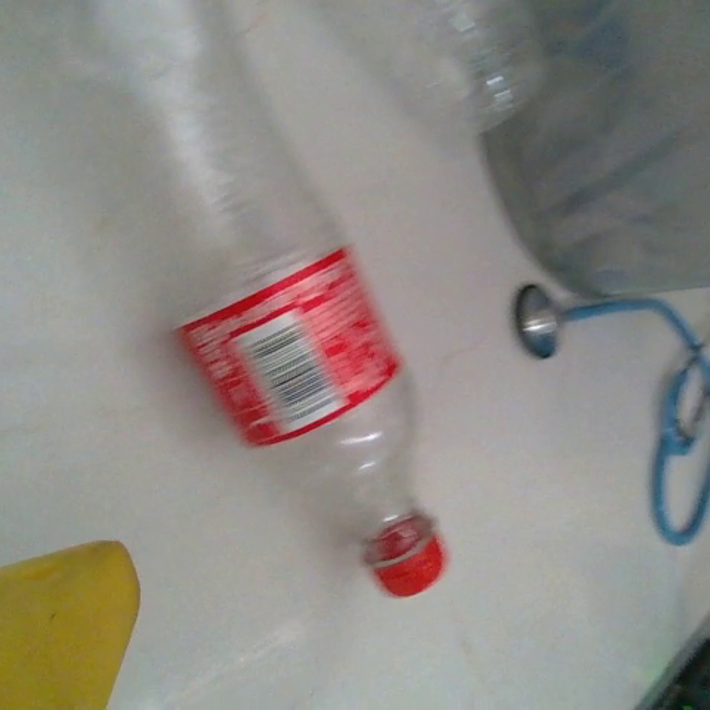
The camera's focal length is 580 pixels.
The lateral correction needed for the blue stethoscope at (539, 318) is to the right.
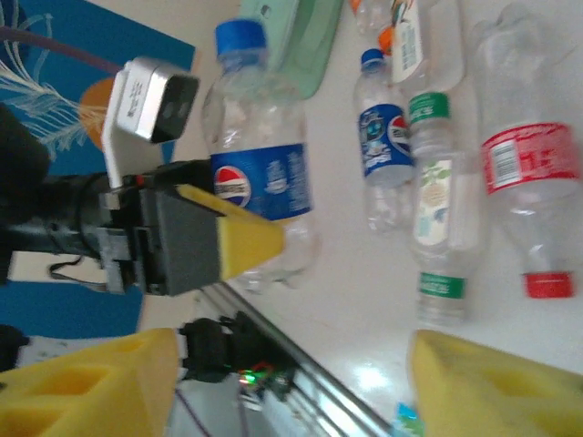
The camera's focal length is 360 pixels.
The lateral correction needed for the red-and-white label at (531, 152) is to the right.
